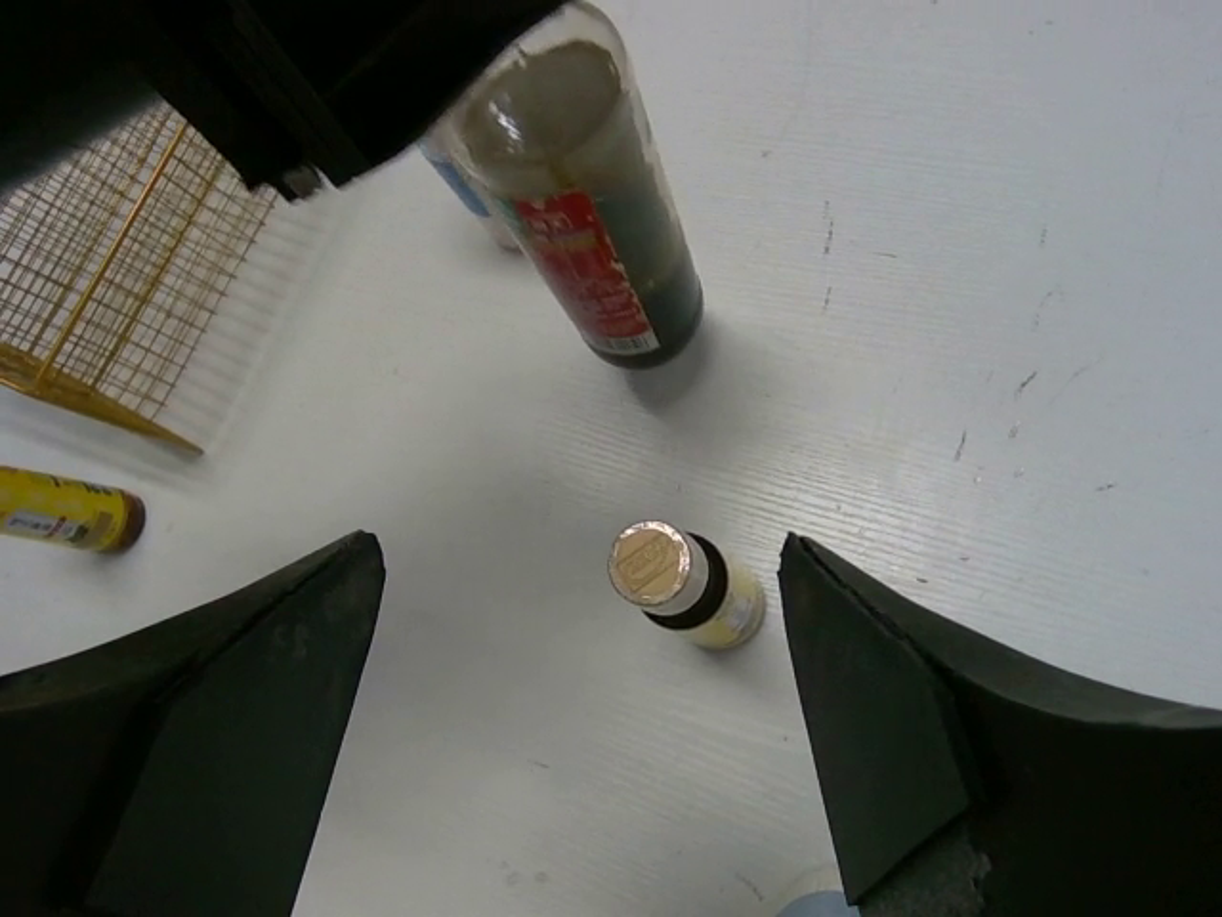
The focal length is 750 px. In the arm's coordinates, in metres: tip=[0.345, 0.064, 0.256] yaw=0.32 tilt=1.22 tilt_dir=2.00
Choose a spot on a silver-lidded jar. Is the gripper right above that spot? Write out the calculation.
Silver-lidded jar: pixel (694, 591)
Going straight down, the gripper lands at: (690, 620)
Error right in the picture: about 0.004 m
Error up in the picture: about 0.007 m
Picture right, in the arm's axes = (cos(yaw), sin(yaw)) = (cos(0.32), sin(0.32)) = (0.949, 0.315)
Picture up, in the arm's axes = (-sin(yaw), cos(yaw)) = (-0.315, 0.949)
Move = error right * picture right + error up * picture up = 0.004 * (0.949, 0.315) + 0.007 * (-0.315, 0.949) = (0.002, 0.008) m
Target = tip + move = (0.345, 0.064) + (0.002, 0.008) = (0.347, 0.072) m
Length of the move = sqrt(0.002^2 + 0.008^2) = 0.008 m
Lined up (within 0.02 m)? 0.008 < 0.02, so yes
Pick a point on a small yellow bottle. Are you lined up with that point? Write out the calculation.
Small yellow bottle: pixel (44, 507)
Going straight down, the gripper lands at: (690, 620)
Error right in the picture: about -0.400 m
Error up in the picture: about 0.082 m
Picture right, in the arm's axes = (cos(yaw), sin(yaw)) = (cos(0.32), sin(0.32)) = (0.949, 0.315)
Picture up, in the arm's axes = (-sin(yaw), cos(yaw)) = (-0.315, 0.949)
Move = error right * picture right + error up * picture up = -0.400 * (0.949, 0.315) + 0.082 * (-0.315, 0.949) = (-0.405, -0.048) m
Target = tip + move = (0.345, 0.064) + (-0.405, -0.048) = (-0.060, 0.016) m
Length of the move = sqrt((-0.405)^2 + (-0.048)^2) = 0.408 m
Lined up (within 0.02 m)? 0.408 >= 0.02, so no
